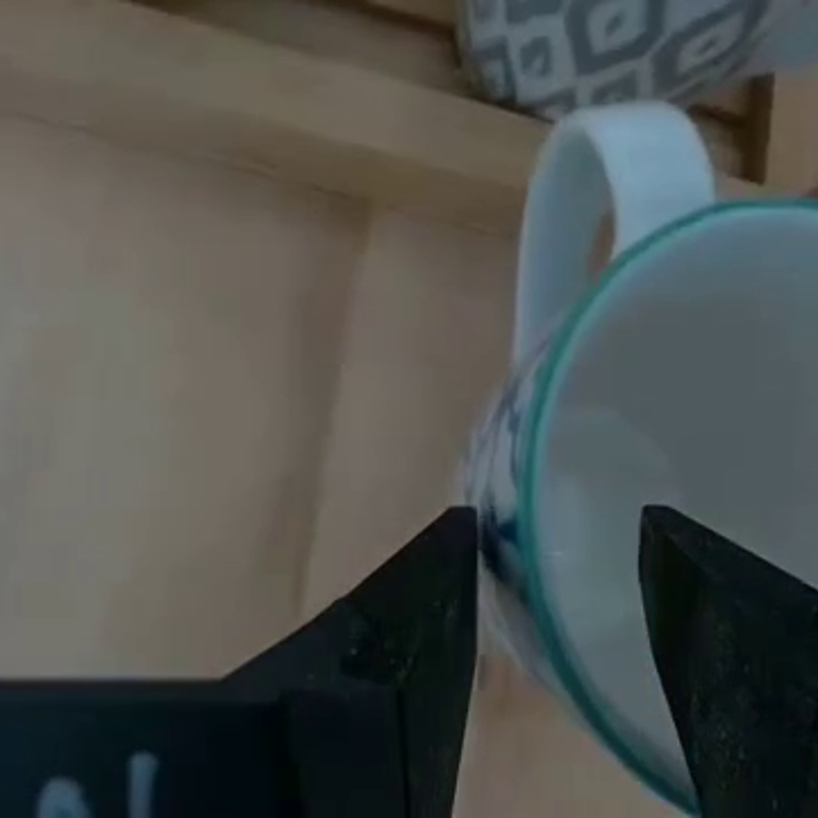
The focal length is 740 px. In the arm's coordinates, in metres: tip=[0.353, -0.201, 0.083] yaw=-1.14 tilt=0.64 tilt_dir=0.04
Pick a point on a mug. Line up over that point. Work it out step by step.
Mug: pixel (780, 387)
Going straight down, the gripper lands at: (448, 568)
Offset right in the image ~ 0.045 m
Offset up in the image ~ 0.030 m
Image right, in the arm's axes = (cos(yaw), sin(yaw)) = (cos(-1.14), sin(-1.14)) = (0.418, -0.909)
Image up, in the arm's axes = (-sin(yaw), cos(yaw)) = (0.909, 0.418)
Move = offset right * image right + offset up * image up = 0.045 * (0.418, -0.909) + 0.030 * (0.909, 0.418) = (0.046, -0.028) m
Goal = tip + move = (0.353, -0.201) + (0.046, -0.028) = (0.399, -0.229) m
Length of the move = sqrt(0.046**2 + (-0.028)**2) = 0.054 m
Lined up already (within 0.02 m)? 0.054 >= 0.02, so no
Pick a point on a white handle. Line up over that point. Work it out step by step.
White handle: pixel (623, 160)
Going straight down, the gripper lands at: (448, 568)
Offset right in the image ~ 0.006 m
Offset up in the image ~ 0.059 m
Image right, in the arm's axes = (cos(yaw), sin(yaw)) = (cos(-1.14), sin(-1.14)) = (0.418, -0.909)
Image up, in the arm's axes = (-sin(yaw), cos(yaw)) = (0.909, 0.418)
Move = offset right * image right + offset up * image up = 0.006 * (0.418, -0.909) + 0.059 * (0.909, 0.418) = (0.056, 0.019) m
Goal = tip + move = (0.353, -0.201) + (0.056, 0.019) = (0.409, -0.182) m
Length of the move = sqrt(0.056**2 + 0.019**2) = 0.059 m
Lined up already (within 0.02 m)? 0.059 >= 0.02, so no
